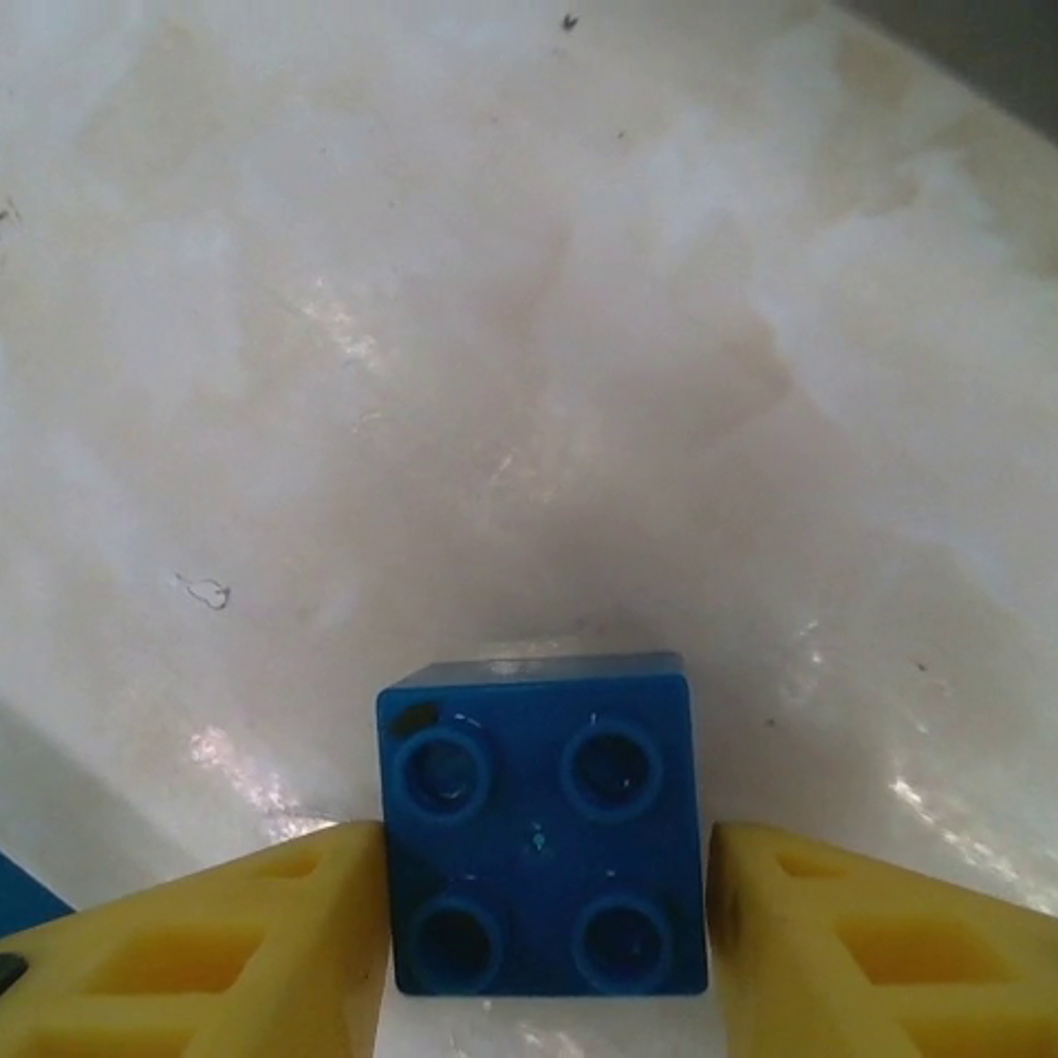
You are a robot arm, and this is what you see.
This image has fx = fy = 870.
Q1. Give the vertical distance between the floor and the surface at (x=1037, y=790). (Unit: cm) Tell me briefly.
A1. It's 0.0 centimeters up.

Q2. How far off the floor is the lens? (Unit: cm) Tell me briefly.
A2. The camera is at 10.4 centimeters.

